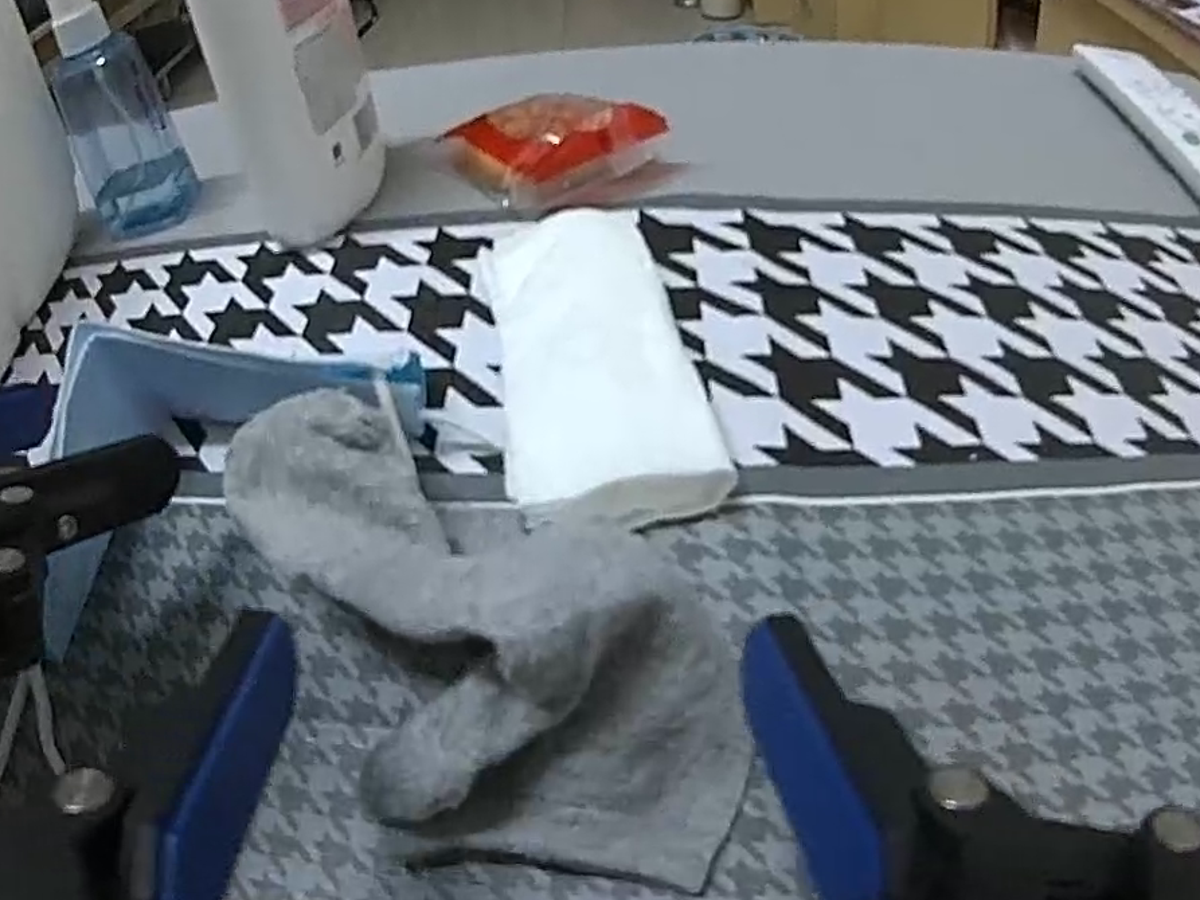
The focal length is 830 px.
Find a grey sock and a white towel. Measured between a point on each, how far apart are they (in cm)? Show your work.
Grey sock: pixel (586, 736), depth: about 12.7 cm
White towel: pixel (609, 414), depth: about 18.9 cm
Offset across the image: about 5.3 cm
Depth offset = 18.9 - 12.7 = 6.2 cm
Total distance = sqrt(offset across the image^2 + depth offset^2) = sqrt(5.3^2 + 6.2^2) = 8.2 cm
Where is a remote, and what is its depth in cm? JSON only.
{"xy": [1154, 105], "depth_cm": 27.6}
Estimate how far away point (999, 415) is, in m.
0.193
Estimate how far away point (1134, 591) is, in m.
0.149
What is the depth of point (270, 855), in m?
0.142
